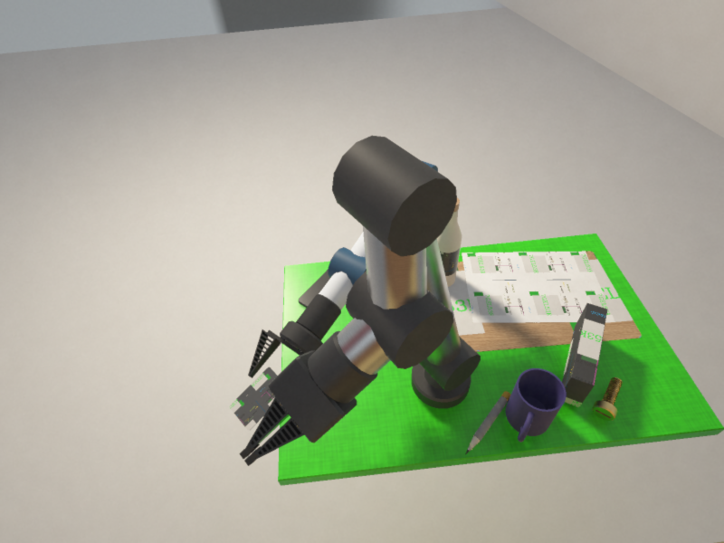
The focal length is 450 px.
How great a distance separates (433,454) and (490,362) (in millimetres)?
225

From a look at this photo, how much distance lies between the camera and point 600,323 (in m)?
0.85

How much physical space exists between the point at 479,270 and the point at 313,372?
2.137ft

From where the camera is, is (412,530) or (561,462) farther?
(561,462)

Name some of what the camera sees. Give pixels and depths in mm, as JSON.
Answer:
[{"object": "mug", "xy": [539, 396], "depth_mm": 826}, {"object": "marker", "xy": [489, 420], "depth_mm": 805}, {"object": "box", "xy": [584, 354], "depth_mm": 805}]

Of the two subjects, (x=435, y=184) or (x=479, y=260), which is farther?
(x=479, y=260)

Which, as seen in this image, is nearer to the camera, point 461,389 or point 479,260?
point 461,389

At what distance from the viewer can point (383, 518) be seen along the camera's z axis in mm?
1540

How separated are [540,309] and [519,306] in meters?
0.04

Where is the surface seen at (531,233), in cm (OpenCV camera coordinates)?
(92.3, -20.4, 243.1)

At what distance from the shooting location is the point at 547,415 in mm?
734

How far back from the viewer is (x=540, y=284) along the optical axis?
1025 mm

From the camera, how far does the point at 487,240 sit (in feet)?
7.93

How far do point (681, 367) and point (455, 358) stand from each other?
0.48 metres

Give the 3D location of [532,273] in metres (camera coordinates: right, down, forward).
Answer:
(0.400, 0.005, 1.048)

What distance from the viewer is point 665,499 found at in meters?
1.53

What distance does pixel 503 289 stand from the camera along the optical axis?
1022mm

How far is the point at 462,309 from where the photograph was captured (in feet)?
3.24
